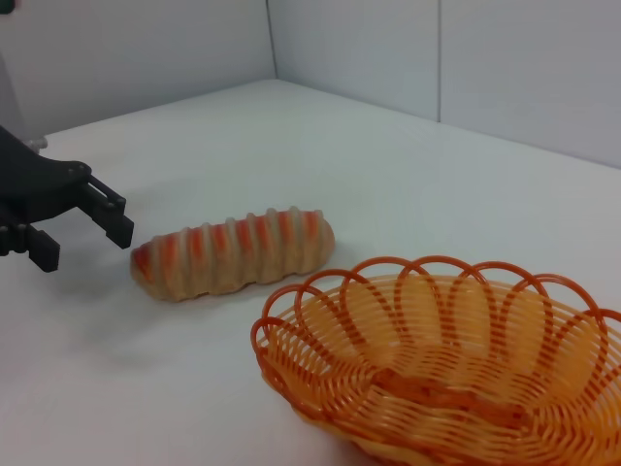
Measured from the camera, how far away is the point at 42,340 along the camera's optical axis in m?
0.41

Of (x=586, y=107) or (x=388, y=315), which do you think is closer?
(x=388, y=315)

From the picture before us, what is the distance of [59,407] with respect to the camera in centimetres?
34.4

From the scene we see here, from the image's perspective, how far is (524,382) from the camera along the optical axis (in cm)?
30.9

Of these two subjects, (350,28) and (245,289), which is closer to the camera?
(245,289)

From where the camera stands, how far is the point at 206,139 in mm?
780

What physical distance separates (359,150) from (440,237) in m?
0.23

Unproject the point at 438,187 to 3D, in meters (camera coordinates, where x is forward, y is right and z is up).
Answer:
(0.559, 0.115, 0.044)

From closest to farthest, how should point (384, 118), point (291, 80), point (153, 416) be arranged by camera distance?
point (153, 416) → point (384, 118) → point (291, 80)

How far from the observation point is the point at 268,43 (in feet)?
3.43

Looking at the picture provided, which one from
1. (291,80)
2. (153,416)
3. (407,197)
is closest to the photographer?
(153,416)

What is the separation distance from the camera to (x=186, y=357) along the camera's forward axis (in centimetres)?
37.2

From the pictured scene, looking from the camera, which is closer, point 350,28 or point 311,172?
point 311,172

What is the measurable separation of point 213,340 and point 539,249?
0.25 metres

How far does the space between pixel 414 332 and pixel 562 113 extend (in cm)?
34.9

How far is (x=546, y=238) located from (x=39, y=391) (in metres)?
0.37

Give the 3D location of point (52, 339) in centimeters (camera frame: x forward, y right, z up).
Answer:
(40.6, -18.1, -7.2)

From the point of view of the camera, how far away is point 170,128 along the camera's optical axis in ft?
2.78

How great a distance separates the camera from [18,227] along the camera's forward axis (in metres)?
0.39

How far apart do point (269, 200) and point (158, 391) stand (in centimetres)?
26.8

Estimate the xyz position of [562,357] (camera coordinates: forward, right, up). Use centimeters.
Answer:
(30.3, 12.5, -6.3)

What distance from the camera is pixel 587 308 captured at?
1.213 feet

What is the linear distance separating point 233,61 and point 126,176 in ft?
1.37
